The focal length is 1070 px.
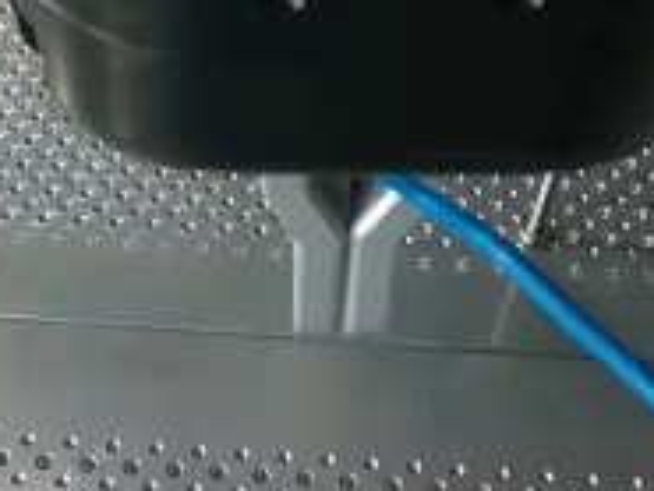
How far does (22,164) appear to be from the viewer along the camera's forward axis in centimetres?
60.8

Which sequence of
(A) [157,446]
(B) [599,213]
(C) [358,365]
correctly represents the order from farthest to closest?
(B) [599,213] → (C) [358,365] → (A) [157,446]

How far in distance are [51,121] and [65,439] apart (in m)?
0.220

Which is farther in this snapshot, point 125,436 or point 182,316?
point 182,316

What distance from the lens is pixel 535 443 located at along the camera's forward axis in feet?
1.673

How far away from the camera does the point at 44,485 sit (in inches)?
18.75

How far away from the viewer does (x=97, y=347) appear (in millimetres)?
527

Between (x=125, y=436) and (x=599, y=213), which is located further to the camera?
(x=599, y=213)

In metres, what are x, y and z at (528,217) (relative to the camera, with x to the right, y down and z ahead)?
(0.112, -0.016, 0.606)

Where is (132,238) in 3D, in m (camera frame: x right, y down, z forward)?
(-0.105, -0.004, 0.577)

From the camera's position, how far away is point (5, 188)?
594mm

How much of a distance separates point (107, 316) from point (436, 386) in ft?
0.553

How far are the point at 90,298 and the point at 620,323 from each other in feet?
0.894

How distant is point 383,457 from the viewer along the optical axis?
19.65 inches

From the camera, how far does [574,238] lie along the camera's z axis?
0.598m

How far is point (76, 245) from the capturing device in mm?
570

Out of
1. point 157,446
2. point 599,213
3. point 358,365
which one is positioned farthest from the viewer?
point 599,213

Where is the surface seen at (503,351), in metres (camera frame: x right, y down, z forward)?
(0.088, 0.053, 0.545)

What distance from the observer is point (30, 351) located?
1.717 feet

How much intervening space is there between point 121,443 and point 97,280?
0.099m

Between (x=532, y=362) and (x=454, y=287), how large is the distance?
0.187 feet

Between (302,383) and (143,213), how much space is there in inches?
5.51
